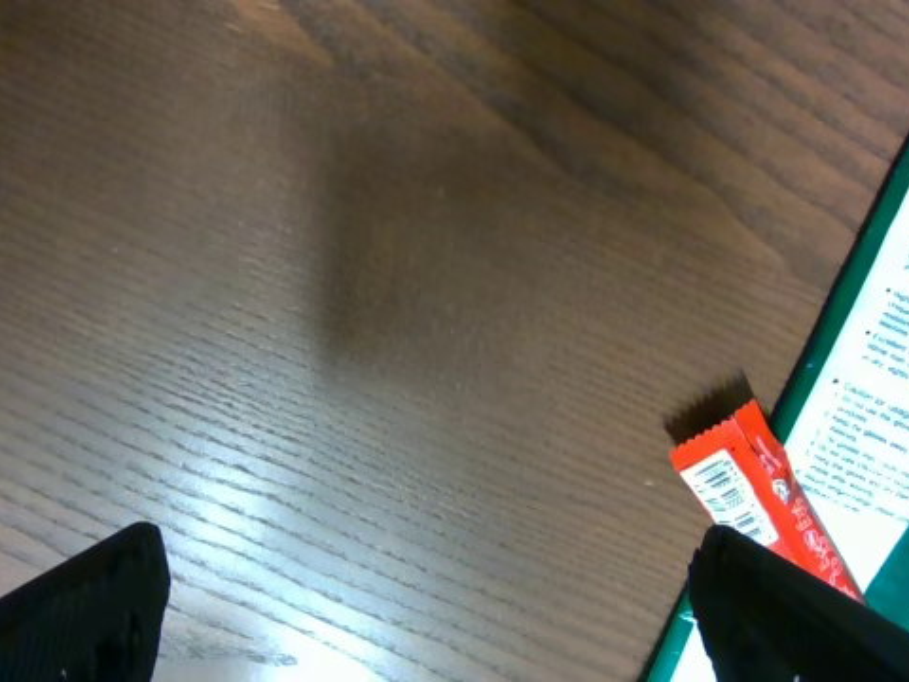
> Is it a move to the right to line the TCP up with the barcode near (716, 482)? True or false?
true
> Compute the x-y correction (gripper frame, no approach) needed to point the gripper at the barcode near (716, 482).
right by 9.2 cm, down by 5.2 cm
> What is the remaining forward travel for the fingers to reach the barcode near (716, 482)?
~8.3 cm
